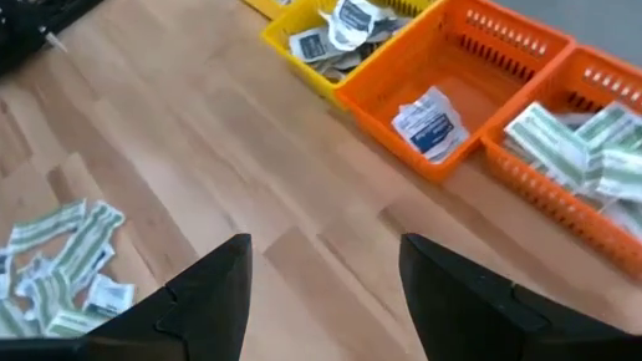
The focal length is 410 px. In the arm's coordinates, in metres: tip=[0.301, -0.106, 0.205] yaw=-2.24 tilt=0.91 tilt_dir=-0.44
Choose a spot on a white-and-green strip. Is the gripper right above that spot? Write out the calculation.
White-and-green strip: pixel (32, 233)
Spot straight below the gripper: (393, 349)
Gap right in the image ≈ -0.350 m
Gap up in the image ≈ 0.121 m
Image right, in the arm's axes = (cos(yaw), sin(yaw)) = (cos(-2.24), sin(-2.24)) = (-0.620, -0.784)
Image up, in the arm's axes = (-sin(yaw), cos(yaw)) = (0.784, -0.620)
Move = gap right × image right + gap up × image up = -0.350 × (-0.620, -0.784) + 0.121 × (0.784, -0.620) = (0.312, 0.199) m
Target = tip + move = (0.301, -0.106) + (0.312, 0.199) = (0.613, 0.093) m
Distance to move = √(0.312² + 0.199²) = 0.370 m
Lined up (within 0.02 m)? 0.370 ≥ 0.02, so no
